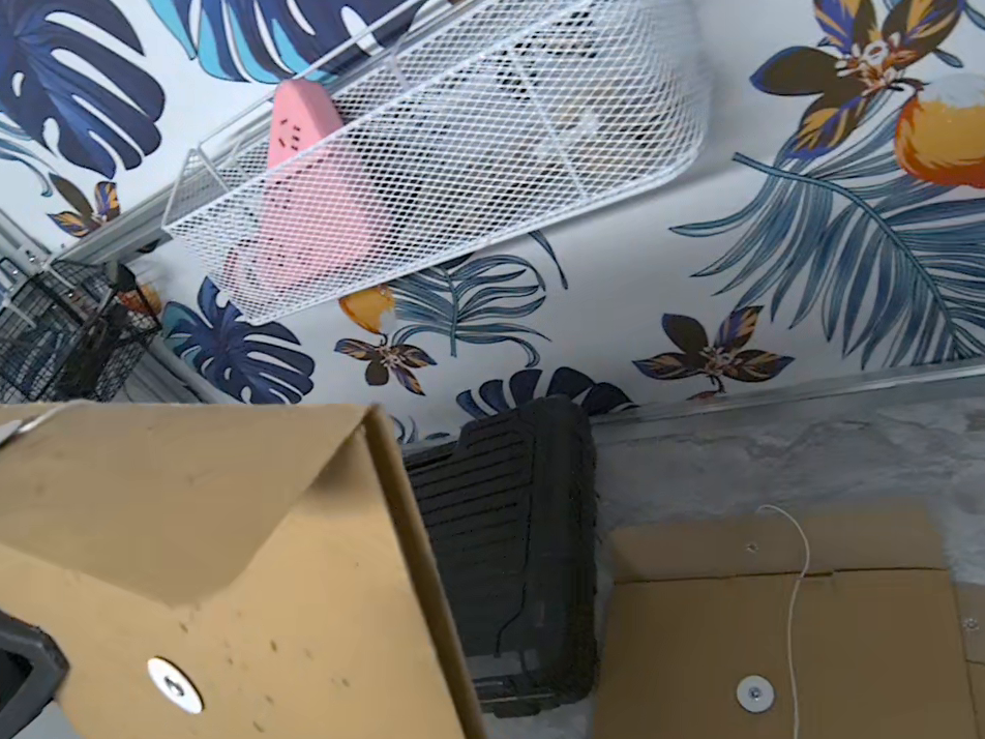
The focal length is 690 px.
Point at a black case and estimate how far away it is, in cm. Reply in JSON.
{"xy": [505, 498], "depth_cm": 64.3}
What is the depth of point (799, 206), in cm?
52.6
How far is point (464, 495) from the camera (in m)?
0.68
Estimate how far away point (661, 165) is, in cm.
38.6
